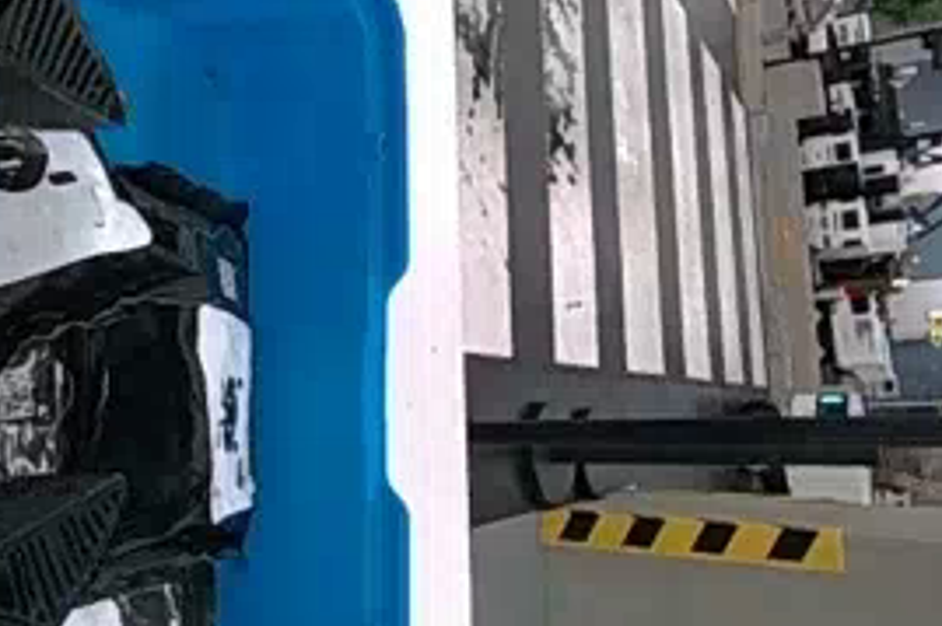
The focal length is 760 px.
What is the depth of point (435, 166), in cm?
46.5
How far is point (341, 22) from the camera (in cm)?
29.5
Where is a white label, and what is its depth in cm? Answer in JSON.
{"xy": [222, 326], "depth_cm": 24.3}
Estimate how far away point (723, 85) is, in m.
5.227
